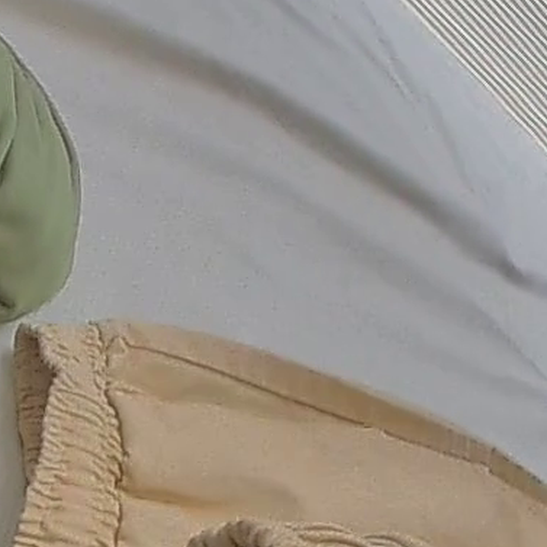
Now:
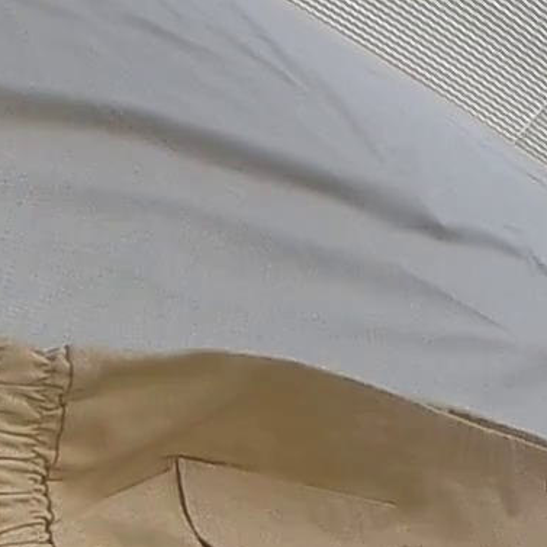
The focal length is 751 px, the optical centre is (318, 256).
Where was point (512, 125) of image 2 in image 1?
out of view
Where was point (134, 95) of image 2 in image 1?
[257, 67]
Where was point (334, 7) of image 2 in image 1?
[449, 30]
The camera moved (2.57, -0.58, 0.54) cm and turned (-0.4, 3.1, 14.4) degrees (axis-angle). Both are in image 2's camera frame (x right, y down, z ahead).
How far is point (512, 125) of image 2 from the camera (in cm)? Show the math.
In image 1: out of view, so can't triangulate
Depth: about 146.3 cm
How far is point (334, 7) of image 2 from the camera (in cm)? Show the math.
In image 1: (449, 30)
Lens distortion: too large to triangulate
Depth: about 127.4 cm
